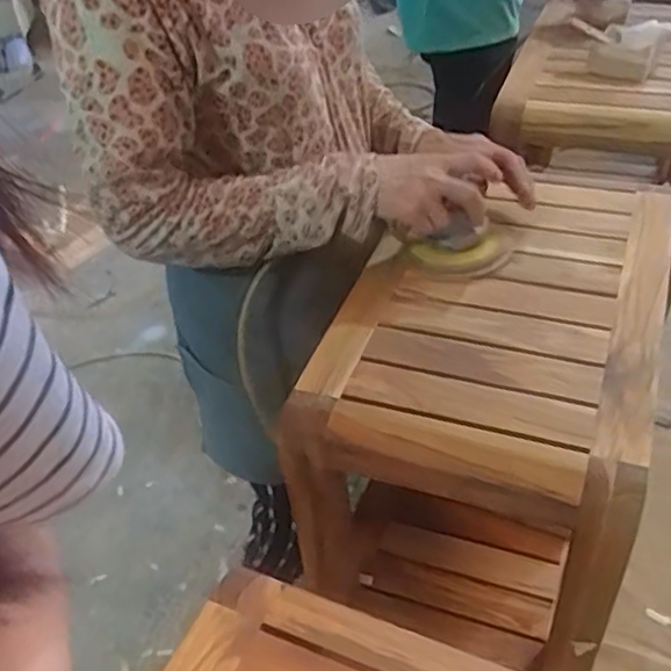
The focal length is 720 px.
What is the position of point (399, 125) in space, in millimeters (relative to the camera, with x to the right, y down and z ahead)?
(76, -245, 857)

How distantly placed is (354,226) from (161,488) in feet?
3.770

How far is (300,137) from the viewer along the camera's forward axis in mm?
726

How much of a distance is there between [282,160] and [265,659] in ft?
1.564

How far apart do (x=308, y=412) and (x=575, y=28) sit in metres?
0.911

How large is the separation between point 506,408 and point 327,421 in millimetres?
155

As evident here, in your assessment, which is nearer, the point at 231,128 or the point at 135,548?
the point at 231,128

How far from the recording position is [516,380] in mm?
644

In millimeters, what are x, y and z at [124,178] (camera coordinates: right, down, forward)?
(-189, -141, 654)

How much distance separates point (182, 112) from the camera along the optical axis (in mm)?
655

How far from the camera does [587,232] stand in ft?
2.674

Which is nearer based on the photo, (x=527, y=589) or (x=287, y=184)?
(x=287, y=184)

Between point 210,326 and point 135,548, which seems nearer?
point 210,326

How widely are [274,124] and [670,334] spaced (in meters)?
0.897

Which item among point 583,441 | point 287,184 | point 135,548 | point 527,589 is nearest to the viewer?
point 583,441

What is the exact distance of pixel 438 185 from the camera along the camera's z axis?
0.708 meters

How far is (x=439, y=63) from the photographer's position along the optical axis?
1923 millimetres

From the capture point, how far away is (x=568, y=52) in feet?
4.099

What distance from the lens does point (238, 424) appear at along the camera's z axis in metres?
0.875

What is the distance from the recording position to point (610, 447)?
0.573m

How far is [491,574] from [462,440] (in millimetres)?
344

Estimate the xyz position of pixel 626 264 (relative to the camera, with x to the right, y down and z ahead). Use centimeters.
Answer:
(30.9, -7.6, 77.3)

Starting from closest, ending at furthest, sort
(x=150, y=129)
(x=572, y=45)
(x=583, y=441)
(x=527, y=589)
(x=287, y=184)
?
(x=583, y=441) → (x=150, y=129) → (x=287, y=184) → (x=527, y=589) → (x=572, y=45)
